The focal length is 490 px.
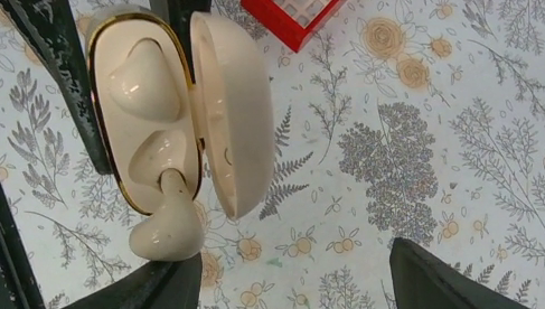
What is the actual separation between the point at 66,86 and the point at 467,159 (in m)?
0.371

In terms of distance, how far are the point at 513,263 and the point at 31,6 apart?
41.6 cm

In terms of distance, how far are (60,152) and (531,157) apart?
403 mm

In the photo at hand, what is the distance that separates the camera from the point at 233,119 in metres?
0.111

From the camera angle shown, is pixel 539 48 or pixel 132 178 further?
pixel 539 48

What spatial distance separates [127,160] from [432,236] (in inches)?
13.26

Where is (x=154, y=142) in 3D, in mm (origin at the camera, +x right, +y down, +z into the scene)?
(-30, -3, 125)

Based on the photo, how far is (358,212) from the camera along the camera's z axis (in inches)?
15.77

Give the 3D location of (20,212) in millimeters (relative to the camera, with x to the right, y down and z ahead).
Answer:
(-187, 43, 367)

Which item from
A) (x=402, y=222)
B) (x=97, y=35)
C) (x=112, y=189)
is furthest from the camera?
(x=402, y=222)

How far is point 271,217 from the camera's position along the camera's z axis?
15.34 inches

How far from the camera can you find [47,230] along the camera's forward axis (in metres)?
0.366

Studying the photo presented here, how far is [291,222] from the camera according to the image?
39.1 cm

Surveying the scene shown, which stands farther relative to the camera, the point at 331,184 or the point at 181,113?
the point at 331,184

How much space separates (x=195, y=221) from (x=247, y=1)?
32.1 centimetres

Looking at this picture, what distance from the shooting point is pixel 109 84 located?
114 millimetres

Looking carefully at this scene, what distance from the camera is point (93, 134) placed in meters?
0.139

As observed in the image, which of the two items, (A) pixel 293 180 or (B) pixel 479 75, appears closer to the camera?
(A) pixel 293 180

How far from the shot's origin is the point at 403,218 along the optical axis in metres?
0.404

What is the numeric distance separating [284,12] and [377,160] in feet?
0.470

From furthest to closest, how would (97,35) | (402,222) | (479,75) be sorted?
(479,75), (402,222), (97,35)

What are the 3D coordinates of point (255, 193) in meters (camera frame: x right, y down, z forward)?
(-0.004, 0.010, 0.123)

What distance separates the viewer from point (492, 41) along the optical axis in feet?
1.484
